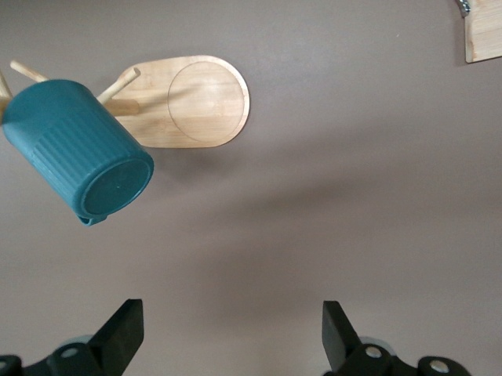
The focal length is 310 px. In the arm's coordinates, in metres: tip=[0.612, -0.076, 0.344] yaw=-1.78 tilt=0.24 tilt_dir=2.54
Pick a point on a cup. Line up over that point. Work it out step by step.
Cup: at (67, 135)
Where the gripper would land: (266, 164)
Gap right in the picture ≈ -0.147 m
Gap up in the picture ≈ 0.082 m
Picture right, in the arm's axes = (cos(yaw), sin(yaw)) = (cos(-1.78), sin(-1.78)) = (-0.208, -0.978)
Picture up, in the arm's axes = (-sin(yaw), cos(yaw)) = (0.978, -0.208)
Move = gap right · picture right + gap up · picture up = -0.147 · (-0.208, -0.978) + 0.082 · (0.978, -0.208) = (0.111, 0.127) m
Target = tip + move = (0.612, -0.076) + (0.111, 0.127) = (0.723, 0.051) m
Distance to move = √(0.111² + 0.127²) = 0.169 m
Lined up to begin with (within 0.02 m)? 0.169 ≥ 0.02, so no
